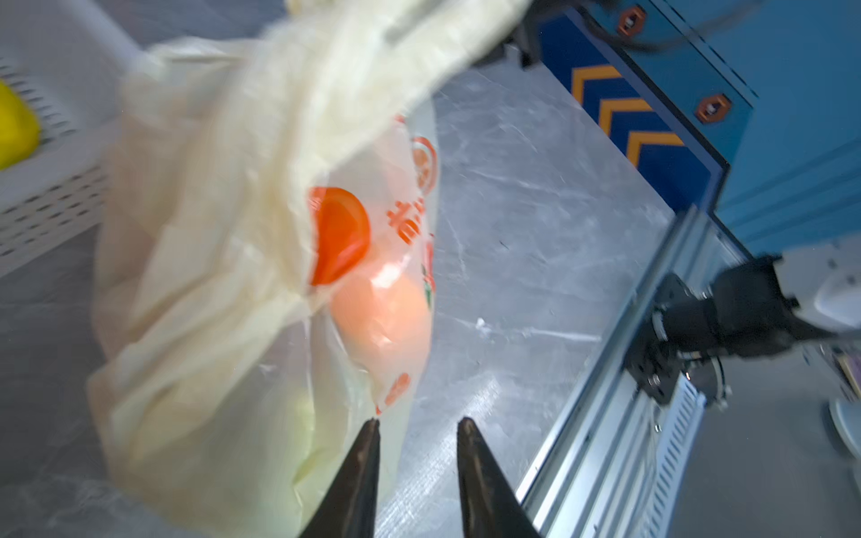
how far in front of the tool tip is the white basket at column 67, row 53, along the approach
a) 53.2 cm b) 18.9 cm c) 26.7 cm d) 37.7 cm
b
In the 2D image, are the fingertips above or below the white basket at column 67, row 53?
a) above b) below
b
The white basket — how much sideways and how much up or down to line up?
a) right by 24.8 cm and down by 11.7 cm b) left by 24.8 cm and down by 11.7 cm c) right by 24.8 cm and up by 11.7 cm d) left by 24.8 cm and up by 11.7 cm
d
